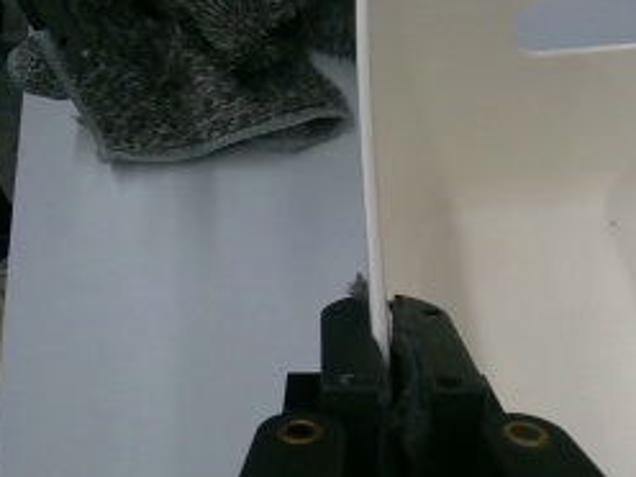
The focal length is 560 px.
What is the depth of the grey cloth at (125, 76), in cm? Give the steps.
Actual size: about 14.1 cm
Endpoints: (11, 76), (321, 76)
Apparent size = 321 - 11 = 310 px
Distance from the camera = focal length * actual size / apparent size = 560 * 14.1 / 310 = 25.5 cm
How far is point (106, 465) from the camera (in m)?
0.230
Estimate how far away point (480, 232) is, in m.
0.245
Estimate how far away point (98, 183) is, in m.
0.275
